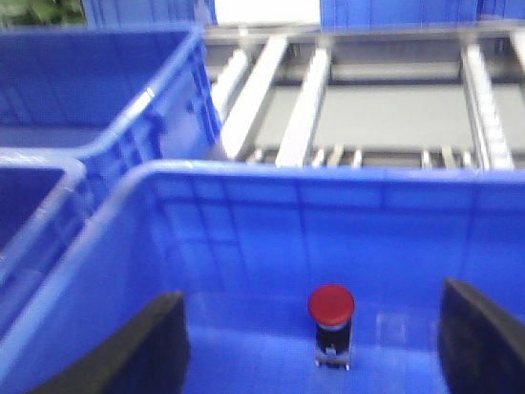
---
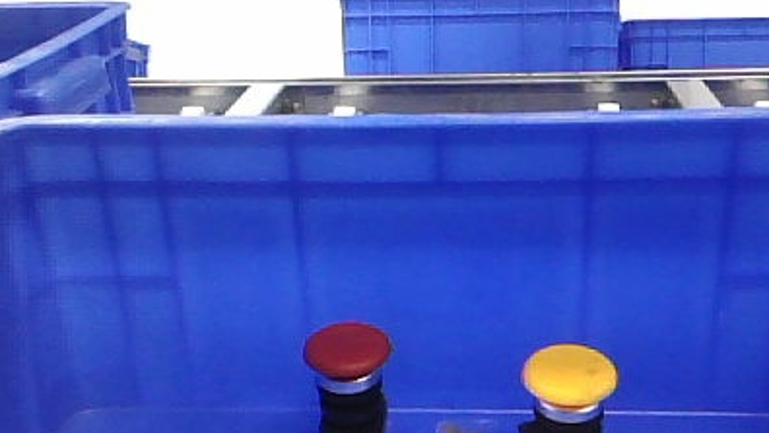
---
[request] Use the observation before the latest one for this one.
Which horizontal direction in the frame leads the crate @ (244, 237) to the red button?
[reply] right
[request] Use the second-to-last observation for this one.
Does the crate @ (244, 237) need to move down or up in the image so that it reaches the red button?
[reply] down
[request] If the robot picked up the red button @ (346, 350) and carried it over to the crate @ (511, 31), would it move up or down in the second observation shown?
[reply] up
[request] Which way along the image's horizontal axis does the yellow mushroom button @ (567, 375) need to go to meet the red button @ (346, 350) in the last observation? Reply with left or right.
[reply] left
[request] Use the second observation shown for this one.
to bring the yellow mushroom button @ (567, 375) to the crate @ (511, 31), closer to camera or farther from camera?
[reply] farther
